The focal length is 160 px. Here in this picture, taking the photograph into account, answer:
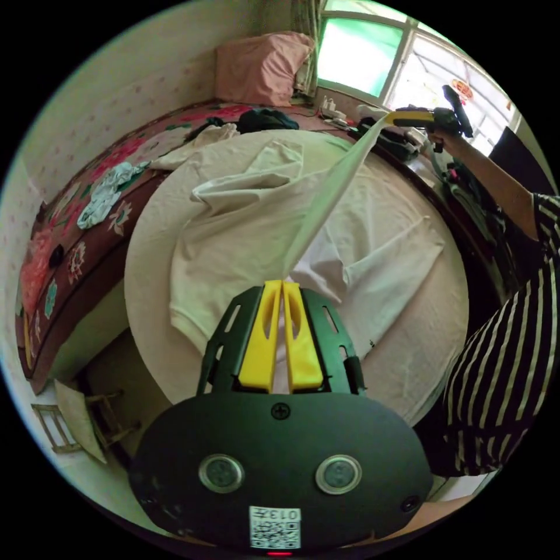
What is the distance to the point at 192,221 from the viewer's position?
0.789ft

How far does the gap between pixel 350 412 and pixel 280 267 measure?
0.22 meters

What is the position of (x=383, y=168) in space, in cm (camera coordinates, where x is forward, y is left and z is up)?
(42.4, -35.6, 40.2)

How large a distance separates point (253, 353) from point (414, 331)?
1.011 ft

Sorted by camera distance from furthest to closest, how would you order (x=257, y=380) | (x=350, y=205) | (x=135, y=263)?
(x=350, y=205), (x=135, y=263), (x=257, y=380)

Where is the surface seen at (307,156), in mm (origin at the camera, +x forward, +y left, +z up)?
(378, -73, 359)

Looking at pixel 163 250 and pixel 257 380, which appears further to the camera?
pixel 163 250

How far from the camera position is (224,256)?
241mm

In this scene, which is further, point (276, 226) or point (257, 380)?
point (276, 226)

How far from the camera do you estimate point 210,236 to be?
0.25 meters

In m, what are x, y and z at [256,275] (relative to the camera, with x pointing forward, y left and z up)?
(0.237, 0.037, 0.012)

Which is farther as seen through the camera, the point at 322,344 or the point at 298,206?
the point at 298,206

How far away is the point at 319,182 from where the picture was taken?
33.6cm

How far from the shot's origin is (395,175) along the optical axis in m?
0.42

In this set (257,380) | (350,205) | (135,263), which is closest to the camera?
(257,380)

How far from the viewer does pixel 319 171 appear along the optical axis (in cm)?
35.5

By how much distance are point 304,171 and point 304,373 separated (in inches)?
16.68

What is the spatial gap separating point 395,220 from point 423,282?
0.16m

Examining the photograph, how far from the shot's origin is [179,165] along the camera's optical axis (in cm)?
37.0

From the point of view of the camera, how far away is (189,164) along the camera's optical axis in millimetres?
335

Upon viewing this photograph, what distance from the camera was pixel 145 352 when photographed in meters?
0.18

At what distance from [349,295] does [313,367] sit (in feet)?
0.64

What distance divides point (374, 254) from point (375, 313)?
0.11 m
